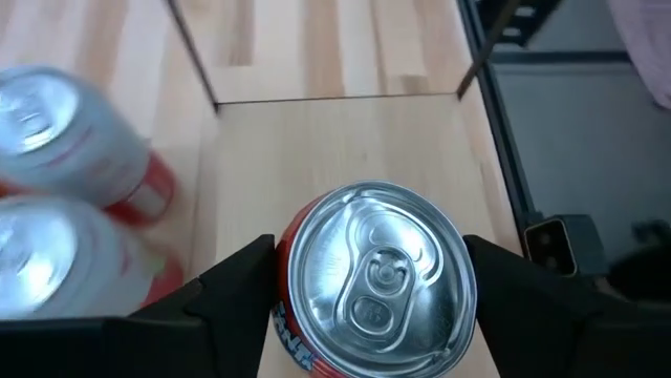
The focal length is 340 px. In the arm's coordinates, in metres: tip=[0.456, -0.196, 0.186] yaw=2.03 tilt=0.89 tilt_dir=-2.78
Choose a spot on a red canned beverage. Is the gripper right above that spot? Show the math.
Red canned beverage: pixel (82, 271)
Going straight down, the gripper lands at: (370, 253)
Gap right in the image ≈ -0.122 m
Gap up in the image ≈ 0.009 m (measured parallel to the ground, though from here the point appears below the landing spot)
Image right, in the arm's axes = (cos(yaw), sin(yaw)) = (cos(2.03), sin(2.03)) = (-0.443, 0.896)
Image up, in the arm's axes = (-sin(yaw), cos(yaw)) = (-0.896, -0.443)
Move = gap right * image right + gap up * image up = -0.122 * (-0.443, 0.896) + 0.009 * (-0.896, -0.443) = (0.046, -0.113) m
Goal = tip + move = (0.456, -0.196) + (0.046, -0.113) = (0.502, -0.309) m
Distance to move = sqrt(0.046^2 + (-0.113)^2) = 0.122 m
Lined up (within 0.02 m)? 0.122 >= 0.02, so no
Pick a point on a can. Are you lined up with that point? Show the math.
Can: pixel (373, 311)
Going straight down, the gripper lands at: (370, 253)
Gap right in the image ≈ -0.001 m
Gap up in the image ≈ -0.020 m
Image right, in the arm's axes = (cos(yaw), sin(yaw)) = (cos(2.03), sin(2.03)) = (-0.443, 0.896)
Image up, in the arm's axes = (-sin(yaw), cos(yaw)) = (-0.896, -0.443)
Move = gap right * image right + gap up * image up = -0.001 * (-0.443, 0.896) + (-0.020) * (-0.896, -0.443) = (0.018, 0.008) m
Goal = tip + move = (0.456, -0.196) + (0.018, 0.008) = (0.474, -0.188) m
Distance to move = sqrt(0.018^2 + 0.008^2) = 0.01970 m
Lined up (within 0.02 m)? 0.01970 < 0.02, so yes
